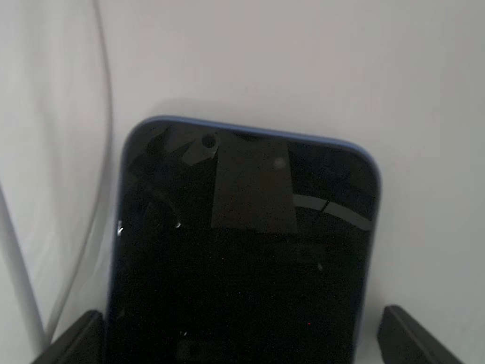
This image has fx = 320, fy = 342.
[request] how far left right up down to get on the black-screened phone
Reply in plain English.
[reply] You point straight at the black-screened phone after moving 0.0 cm to the right and 2.0 cm up.
[request] In this picture, how far from the camera is the black-screened phone? Reply in plain English.
[reply] By my estimate, the black-screened phone is 9.0 cm from the camera.
